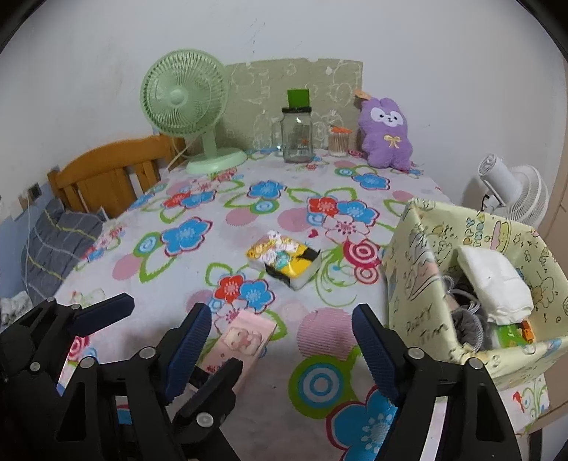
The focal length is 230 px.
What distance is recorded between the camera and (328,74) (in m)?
0.52

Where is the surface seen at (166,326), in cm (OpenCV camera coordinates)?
(-12.3, 9.9, 20.1)

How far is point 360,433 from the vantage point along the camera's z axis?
0.11m

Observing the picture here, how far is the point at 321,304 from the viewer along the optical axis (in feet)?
0.72

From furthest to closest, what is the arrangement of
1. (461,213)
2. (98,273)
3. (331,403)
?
1. (98,273)
2. (461,213)
3. (331,403)

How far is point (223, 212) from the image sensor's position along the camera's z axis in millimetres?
374

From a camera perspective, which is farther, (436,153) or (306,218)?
(436,153)

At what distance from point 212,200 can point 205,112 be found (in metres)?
0.20

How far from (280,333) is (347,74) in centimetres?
65.1

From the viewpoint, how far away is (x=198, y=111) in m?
0.42

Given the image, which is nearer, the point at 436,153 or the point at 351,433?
the point at 351,433

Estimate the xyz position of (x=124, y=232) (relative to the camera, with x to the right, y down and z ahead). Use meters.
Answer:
(-0.297, -0.002, 0.352)

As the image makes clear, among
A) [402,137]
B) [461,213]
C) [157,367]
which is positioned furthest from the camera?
[402,137]

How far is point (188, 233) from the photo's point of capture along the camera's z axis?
0.33 metres

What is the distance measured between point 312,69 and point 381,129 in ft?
0.85

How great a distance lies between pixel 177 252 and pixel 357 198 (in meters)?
0.31

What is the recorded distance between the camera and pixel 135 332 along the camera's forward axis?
19.1 centimetres

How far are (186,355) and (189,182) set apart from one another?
50.0cm

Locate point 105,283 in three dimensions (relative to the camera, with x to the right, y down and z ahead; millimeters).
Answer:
(-261, 72, 250)

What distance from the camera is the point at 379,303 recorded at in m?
0.21

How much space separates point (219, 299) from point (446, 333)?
213 mm

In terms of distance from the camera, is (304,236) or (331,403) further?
(304,236)

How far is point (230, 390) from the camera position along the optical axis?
7.7cm
